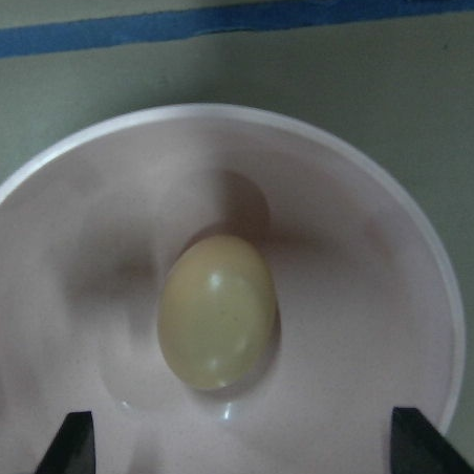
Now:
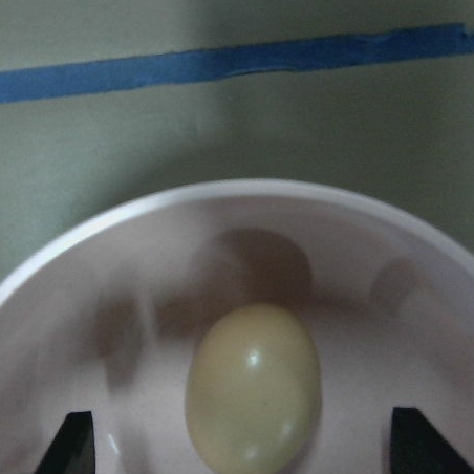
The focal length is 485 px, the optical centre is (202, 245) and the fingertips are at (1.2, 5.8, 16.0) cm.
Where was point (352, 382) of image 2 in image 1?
[307, 311]
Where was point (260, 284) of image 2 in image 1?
[225, 224]
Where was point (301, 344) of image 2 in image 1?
[258, 268]
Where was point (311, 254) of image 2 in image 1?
[269, 194]
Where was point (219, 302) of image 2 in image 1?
[190, 240]
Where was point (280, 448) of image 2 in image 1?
[239, 355]
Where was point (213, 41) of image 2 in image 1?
[181, 3]
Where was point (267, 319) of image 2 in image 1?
[229, 249]
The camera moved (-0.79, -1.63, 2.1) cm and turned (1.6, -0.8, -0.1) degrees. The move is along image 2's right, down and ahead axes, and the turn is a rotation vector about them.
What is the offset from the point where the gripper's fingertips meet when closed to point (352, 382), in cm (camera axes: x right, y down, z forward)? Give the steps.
In image 1: (307, 311)
Lens distortion: small
Corrected for the turn = (307, 311) rotated by (-1.6, 0.8, 0.1) degrees = (314, 325)
Parallax in y = 325 - 382 = -57 px
Pixels from centre = 325 - 245 = 80 px
Depth = (focal length * move down - pixels from centre * move ahead) / parallax = (485 * (-1.63) - 80 * 2.1) / (-57) = (-790.55 - 168) / (-57) = -958.55 / (-57) = 16.8 cm
Right of the camera = (x - centre x) * depth / focal length = (352 - 202) * 16.8 / 485 = 5.2 cm
Down from the camera = (y - centre y) * depth / focal length = (382 - 245) * 16.8 / 485 = 4.7 cm
From the fingertips = (right, down, depth) - fingertips = (5.2, 4.7, 16.8) - (1.2, 5.8, 16.0) = (4.0, -1.1, 0.8) cm
Would the fingertips close on that exact spot? maybe
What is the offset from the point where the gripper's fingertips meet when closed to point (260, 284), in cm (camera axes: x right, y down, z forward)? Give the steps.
In image 1: (225, 224)
Lens distortion: small
Corrected for the turn = (225, 224) rotated by (-1.6, 0.8, 0.1) degrees = (232, 238)
Parallax in y = 238 - 284 = -46 px
Pixels from centre = 238 - 245 = -7 px
Depth = (focal length * move down - pixels from centre * move ahead) / parallax = (485 * (-1.63) - (-7) * 2.1) / (-46) = (-790.55 - (-14.7)) / (-46) = -775.85 / (-46) = 16.9 cm
Right of the camera = (x - centre x) * depth / focal length = (260 - 202) * 16.9 / 485 = 2.0 cm
Down from the camera = (y - centre y) * depth / focal length = (284 - 245) * 16.9 / 485 = 1.4 cm
From the fingertips = (right, down, depth) - fingertips = (2.0, 1.4, 16.9) - (1.2, 5.8, 16.0) = (0.8, -4.4, 0.9) cm
Would the fingertips close on that exact spot? no
